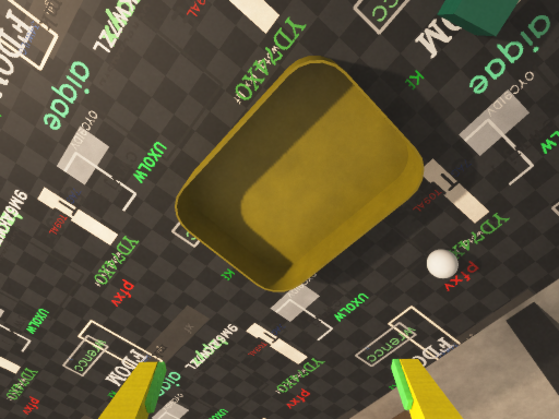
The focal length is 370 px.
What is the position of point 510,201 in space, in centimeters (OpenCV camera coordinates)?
(23.7, -0.8, 38.3)

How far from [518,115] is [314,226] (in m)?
0.218

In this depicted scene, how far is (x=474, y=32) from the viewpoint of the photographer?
306 mm

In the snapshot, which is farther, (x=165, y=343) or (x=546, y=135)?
(x=165, y=343)

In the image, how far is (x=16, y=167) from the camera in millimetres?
388

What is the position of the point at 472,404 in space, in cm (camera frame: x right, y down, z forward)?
(93.2, 94.3, 180.8)

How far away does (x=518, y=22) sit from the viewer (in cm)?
31.1

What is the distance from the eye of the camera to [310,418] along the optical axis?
549mm

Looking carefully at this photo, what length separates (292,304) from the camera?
1.493 feet

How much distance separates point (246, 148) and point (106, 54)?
150mm

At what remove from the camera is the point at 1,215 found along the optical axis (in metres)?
0.415

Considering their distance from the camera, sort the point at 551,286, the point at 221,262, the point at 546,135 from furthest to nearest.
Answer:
the point at 551,286
the point at 221,262
the point at 546,135

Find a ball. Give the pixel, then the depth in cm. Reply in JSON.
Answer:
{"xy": [442, 263], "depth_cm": 38.7}

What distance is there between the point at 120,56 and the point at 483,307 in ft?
1.556

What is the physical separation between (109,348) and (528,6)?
59.1 cm

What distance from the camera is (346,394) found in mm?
523

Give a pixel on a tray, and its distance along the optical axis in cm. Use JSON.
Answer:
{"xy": [299, 177], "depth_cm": 37.7}

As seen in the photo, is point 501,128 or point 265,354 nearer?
point 501,128

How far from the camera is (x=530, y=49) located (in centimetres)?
32.0
